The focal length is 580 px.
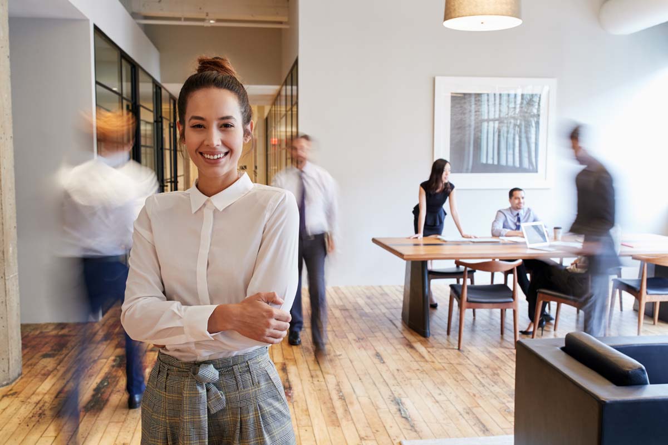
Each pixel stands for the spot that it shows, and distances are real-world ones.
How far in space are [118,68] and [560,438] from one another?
6.37 metres

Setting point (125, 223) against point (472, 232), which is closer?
point (125, 223)

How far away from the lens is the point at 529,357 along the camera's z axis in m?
2.54

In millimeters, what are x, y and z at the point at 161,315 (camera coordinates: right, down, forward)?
(-346, 187, 1160)

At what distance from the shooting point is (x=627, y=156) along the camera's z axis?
25.5ft

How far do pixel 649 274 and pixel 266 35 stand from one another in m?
7.22

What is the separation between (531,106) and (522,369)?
18.6 feet

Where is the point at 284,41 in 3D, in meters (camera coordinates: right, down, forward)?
(-0.81, -2.96, 9.50)

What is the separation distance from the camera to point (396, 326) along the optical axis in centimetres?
550

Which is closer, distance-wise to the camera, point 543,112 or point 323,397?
point 323,397

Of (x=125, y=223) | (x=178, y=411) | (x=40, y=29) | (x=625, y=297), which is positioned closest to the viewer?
(x=178, y=411)

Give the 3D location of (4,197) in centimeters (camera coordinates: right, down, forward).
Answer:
(-220, -17, 388)

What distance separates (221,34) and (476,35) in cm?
471

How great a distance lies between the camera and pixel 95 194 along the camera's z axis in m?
3.19

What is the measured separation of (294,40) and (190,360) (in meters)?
7.16

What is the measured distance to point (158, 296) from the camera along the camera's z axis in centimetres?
122

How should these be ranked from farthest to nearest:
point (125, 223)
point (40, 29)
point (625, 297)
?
1. point (625, 297)
2. point (40, 29)
3. point (125, 223)

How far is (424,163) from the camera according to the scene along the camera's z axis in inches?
294

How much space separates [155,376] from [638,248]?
16.4 feet

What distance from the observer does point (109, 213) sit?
3.23m

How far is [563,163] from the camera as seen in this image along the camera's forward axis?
301 inches

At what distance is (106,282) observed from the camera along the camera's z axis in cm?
325

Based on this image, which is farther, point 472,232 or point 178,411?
point 472,232
